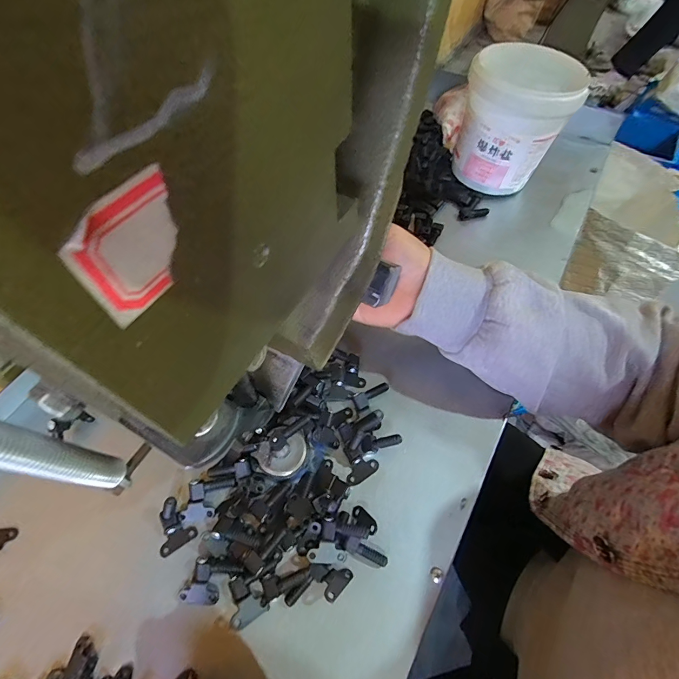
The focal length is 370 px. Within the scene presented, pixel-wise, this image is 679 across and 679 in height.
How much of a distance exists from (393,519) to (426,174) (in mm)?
412

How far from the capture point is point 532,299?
293 millimetres

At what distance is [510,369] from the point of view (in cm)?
29.4

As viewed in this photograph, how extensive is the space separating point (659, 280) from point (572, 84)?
0.335 m

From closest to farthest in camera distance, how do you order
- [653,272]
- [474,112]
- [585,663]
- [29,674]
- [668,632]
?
[668,632] < [585,663] < [29,674] < [474,112] < [653,272]

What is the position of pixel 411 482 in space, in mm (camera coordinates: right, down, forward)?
(61, 121, 315)

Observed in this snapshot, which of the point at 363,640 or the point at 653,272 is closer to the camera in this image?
the point at 363,640

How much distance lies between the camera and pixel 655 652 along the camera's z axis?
19.1 cm

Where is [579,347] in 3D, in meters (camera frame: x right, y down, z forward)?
(0.193, 0.007, 0.299)

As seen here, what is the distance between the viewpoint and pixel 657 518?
22.7 centimetres

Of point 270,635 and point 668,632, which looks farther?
point 270,635

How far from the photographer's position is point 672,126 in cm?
156.7

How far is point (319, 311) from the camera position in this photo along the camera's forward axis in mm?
171

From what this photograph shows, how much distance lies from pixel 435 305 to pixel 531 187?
11.68 inches

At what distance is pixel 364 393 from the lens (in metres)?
0.340

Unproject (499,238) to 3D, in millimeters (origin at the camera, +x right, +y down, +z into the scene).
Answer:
(197, -124, 458)

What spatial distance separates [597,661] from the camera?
0.701ft

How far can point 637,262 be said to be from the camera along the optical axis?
58.0 centimetres

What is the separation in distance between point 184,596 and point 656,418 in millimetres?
380

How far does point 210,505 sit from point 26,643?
0.484ft

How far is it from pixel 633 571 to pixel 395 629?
0.161 metres

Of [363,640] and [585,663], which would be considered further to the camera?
[363,640]

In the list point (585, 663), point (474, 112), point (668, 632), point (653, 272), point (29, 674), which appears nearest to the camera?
point (668, 632)
